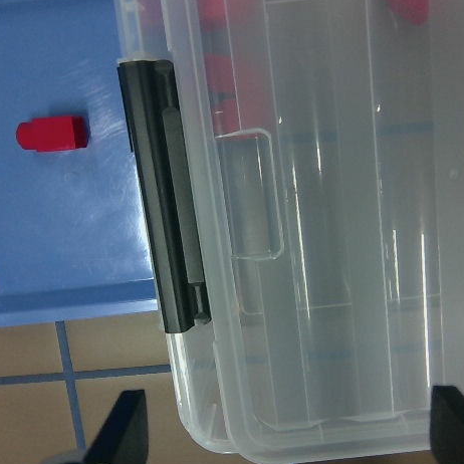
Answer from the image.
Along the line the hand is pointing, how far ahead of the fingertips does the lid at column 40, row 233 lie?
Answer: Around 0.323 metres forward.
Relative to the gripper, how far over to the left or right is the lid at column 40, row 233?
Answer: It comes to 0.231 metres to the left.
